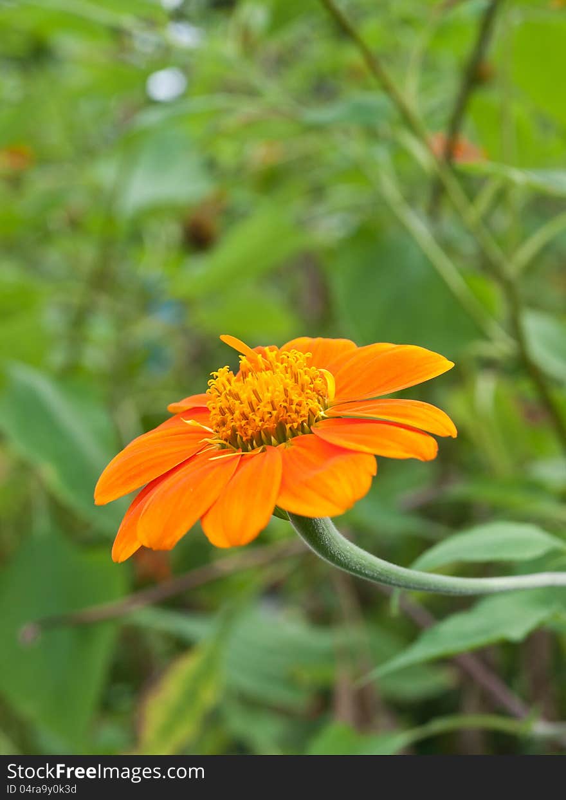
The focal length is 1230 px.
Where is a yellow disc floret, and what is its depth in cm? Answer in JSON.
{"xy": [267, 399], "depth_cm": 23.6}
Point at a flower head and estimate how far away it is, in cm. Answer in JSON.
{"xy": [273, 441], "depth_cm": 23.6}
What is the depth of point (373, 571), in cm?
21.3
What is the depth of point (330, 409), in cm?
23.9
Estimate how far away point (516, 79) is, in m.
0.317
